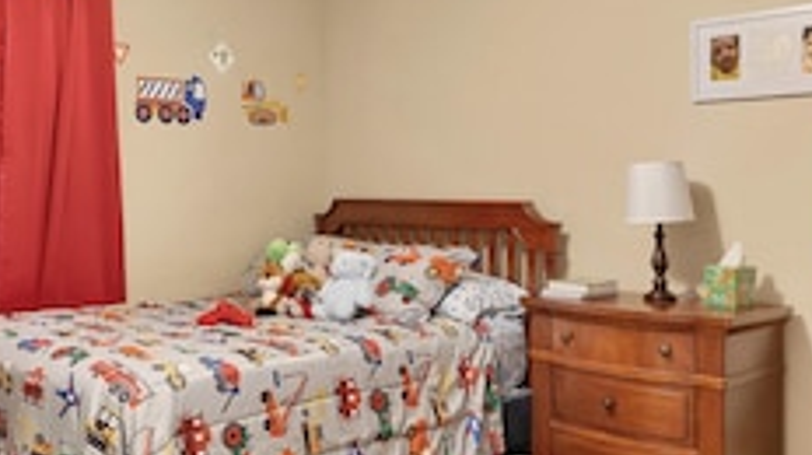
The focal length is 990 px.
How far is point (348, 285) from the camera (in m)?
4.051
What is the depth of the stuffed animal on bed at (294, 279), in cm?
421.9
